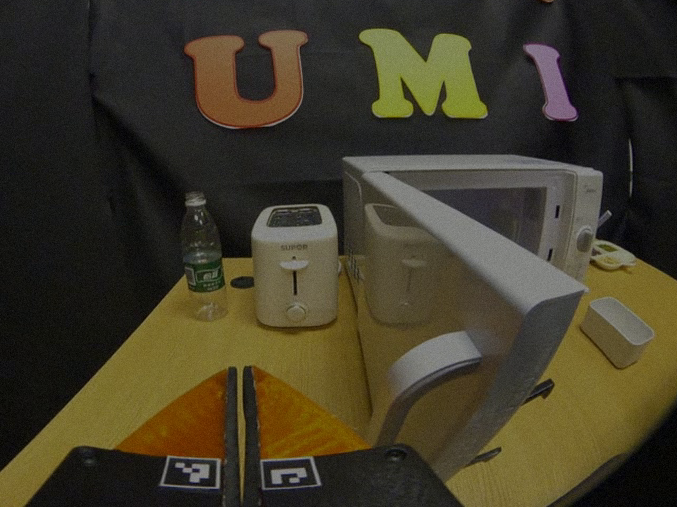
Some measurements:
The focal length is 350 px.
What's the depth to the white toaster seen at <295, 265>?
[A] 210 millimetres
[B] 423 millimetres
B
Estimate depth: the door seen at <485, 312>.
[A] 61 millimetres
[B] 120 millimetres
B
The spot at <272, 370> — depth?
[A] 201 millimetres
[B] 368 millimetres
B
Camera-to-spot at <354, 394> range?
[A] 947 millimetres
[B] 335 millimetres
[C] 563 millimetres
B
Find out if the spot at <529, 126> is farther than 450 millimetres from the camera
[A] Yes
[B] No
A
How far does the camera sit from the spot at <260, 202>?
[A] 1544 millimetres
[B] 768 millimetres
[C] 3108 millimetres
B
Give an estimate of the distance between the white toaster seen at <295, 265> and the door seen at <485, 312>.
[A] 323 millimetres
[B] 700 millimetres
A
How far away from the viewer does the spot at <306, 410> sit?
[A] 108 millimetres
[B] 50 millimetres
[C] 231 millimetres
A
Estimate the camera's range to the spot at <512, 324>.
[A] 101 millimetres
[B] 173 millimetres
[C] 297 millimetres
A
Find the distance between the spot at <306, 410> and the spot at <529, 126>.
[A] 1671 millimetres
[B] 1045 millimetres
B
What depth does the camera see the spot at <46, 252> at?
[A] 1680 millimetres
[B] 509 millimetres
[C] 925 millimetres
B
